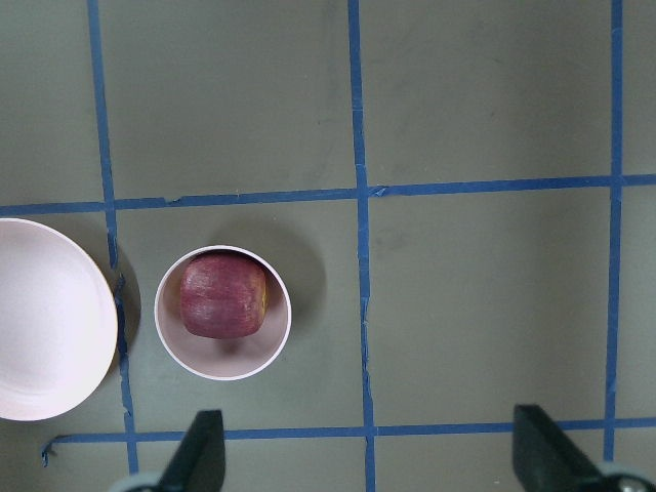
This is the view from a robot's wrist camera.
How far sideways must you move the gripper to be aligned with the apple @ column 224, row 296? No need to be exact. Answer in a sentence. The arm's lateral step to align the jaws with the apple @ column 224, row 296 is 10cm left.
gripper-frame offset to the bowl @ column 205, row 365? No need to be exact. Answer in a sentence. Measured from the fingertips in the gripper's frame, the bowl @ column 205, row 365 lies 13cm left, 8cm down and 26cm forward.
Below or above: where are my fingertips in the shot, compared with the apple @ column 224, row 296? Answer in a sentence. In the shot, the fingertips are below the apple @ column 224, row 296.
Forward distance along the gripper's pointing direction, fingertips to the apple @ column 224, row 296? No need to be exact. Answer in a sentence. The forward offset of the apple @ column 224, row 296 from the gripper's fingertips along the approach axis is 24cm.
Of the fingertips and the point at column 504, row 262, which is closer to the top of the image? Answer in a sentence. The point at column 504, row 262 is closer to the top edge than the fingertips.
